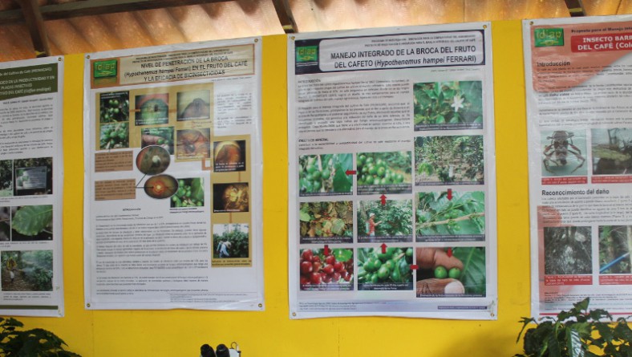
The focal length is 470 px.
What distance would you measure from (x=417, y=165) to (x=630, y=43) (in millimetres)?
1087

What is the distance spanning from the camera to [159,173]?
235 cm

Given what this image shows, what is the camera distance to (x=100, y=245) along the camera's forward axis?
7.84 feet

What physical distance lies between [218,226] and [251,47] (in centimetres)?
89

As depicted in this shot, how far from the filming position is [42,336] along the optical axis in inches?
85.2

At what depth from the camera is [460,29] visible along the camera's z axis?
2193 millimetres

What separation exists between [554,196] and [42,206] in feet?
8.24

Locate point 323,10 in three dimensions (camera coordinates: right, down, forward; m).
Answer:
(0.04, -0.86, 2.41)

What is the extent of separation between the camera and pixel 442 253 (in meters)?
2.14

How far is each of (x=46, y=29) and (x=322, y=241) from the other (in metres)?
1.94

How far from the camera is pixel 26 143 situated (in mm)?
2492

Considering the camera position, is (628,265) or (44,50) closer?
(628,265)

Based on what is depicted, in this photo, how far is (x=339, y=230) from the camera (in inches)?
86.6

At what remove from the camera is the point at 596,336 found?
2.05m

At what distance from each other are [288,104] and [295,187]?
0.40 meters

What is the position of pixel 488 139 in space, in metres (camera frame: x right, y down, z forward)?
(0.78, -0.18, 2.15)

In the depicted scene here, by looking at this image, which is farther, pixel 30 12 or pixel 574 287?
pixel 30 12

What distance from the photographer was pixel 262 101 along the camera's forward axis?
2303 millimetres

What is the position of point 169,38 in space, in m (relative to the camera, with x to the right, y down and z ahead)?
(-0.80, -0.76, 2.57)

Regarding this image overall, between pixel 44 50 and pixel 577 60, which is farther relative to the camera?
pixel 44 50

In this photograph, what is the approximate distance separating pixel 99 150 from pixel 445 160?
172cm
